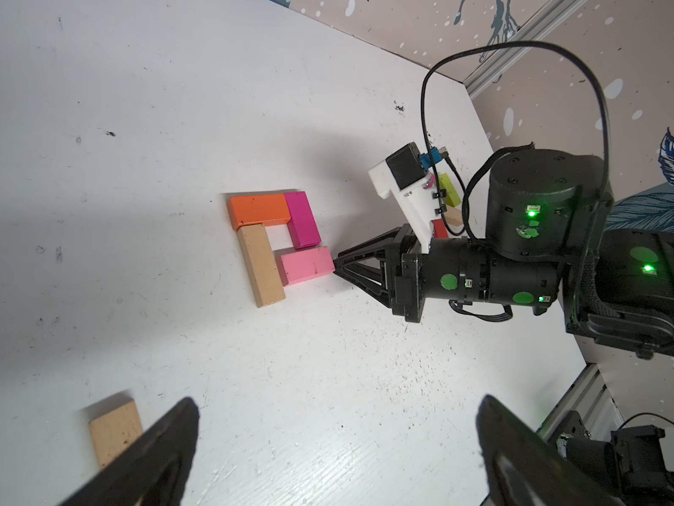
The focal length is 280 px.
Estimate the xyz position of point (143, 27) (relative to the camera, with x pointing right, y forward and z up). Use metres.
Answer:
(-0.209, 0.300, 0.227)

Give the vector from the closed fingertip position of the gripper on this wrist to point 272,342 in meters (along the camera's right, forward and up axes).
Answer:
(-0.061, 0.175, -0.031)

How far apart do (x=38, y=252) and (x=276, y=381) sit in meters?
0.201

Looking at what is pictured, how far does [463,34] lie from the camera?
0.658 meters

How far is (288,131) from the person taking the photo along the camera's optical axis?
367 mm

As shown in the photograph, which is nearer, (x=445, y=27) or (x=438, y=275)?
(x=438, y=275)

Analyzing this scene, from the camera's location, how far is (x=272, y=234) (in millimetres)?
307

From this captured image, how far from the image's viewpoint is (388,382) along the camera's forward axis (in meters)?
0.329

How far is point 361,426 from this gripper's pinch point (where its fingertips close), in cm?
23.1

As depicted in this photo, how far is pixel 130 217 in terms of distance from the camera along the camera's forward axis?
238mm

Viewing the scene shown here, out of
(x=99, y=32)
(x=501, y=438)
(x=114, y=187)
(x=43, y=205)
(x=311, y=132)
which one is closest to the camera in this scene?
(x=501, y=438)

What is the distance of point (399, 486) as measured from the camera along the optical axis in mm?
296

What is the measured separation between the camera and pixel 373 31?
1.891 ft

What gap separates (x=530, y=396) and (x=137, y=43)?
0.701 meters

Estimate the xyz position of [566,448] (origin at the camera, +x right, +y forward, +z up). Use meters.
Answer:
(0.354, 0.444, -0.282)

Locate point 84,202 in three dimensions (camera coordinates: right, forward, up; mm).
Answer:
(-201, 224, 38)

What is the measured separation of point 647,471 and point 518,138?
65.4 cm

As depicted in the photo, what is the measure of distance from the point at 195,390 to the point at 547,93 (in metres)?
0.883

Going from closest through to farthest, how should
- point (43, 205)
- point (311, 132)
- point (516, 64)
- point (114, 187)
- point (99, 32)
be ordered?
1. point (43, 205)
2. point (114, 187)
3. point (99, 32)
4. point (311, 132)
5. point (516, 64)

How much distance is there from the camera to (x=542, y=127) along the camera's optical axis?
684 mm

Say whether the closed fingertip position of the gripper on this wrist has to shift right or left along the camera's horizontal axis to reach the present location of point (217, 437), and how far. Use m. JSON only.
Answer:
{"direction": "left", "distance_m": 0.094}

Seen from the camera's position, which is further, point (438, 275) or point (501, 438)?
point (438, 275)

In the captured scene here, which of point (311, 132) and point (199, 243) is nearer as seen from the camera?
point (199, 243)

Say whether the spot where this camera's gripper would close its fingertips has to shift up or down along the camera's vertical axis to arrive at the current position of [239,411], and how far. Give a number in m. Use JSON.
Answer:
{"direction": "down", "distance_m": 0.075}

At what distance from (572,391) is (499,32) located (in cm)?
76.6

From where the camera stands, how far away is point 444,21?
609mm

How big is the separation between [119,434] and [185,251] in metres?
0.131
